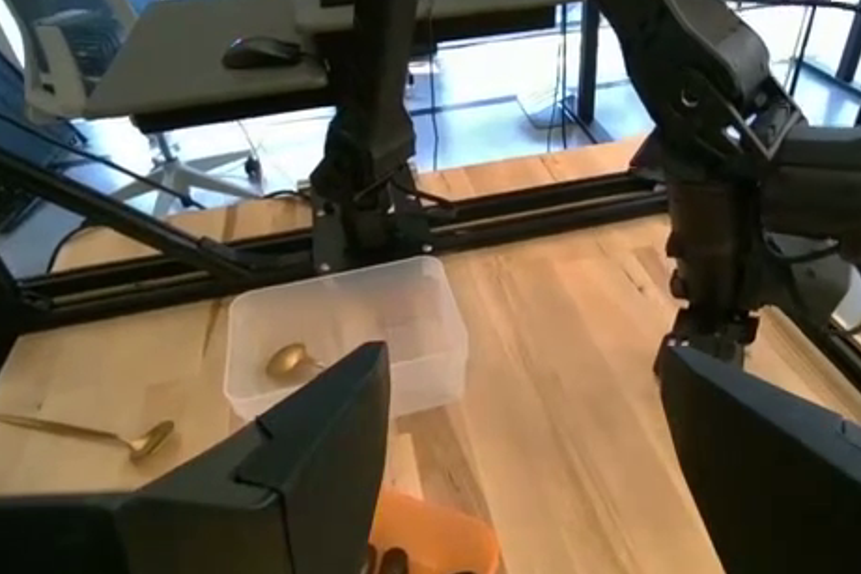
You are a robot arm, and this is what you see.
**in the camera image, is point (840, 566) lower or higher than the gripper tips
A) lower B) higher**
A

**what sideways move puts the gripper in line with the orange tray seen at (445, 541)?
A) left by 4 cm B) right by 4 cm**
A

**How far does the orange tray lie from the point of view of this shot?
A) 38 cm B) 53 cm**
A

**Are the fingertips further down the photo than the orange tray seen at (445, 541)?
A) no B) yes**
A

